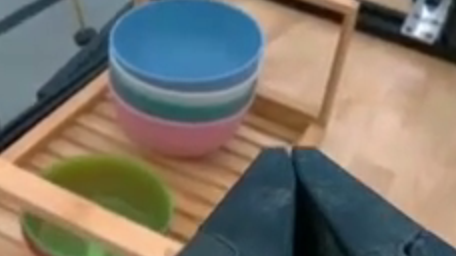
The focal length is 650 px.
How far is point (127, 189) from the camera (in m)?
0.558
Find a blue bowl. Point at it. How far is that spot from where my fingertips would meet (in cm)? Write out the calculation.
Where the fingertips would meet: at (293, 181), depth ≈ 11.0 cm
Blue bowl: at (185, 43), depth ≈ 68.6 cm
Forward = object depth − fingertip depth = 68.6 − 11.0 = 57.6 cm
Right of the fingertips ≈ -6.1 cm
Down from the fingertips ≈ -4.6 cm
Distance = √(forward² + right² + down²) = √(57.6² + (-6.1)² + (-4.6)²) = 58.1 cm
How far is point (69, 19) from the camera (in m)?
2.501
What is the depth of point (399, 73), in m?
0.889
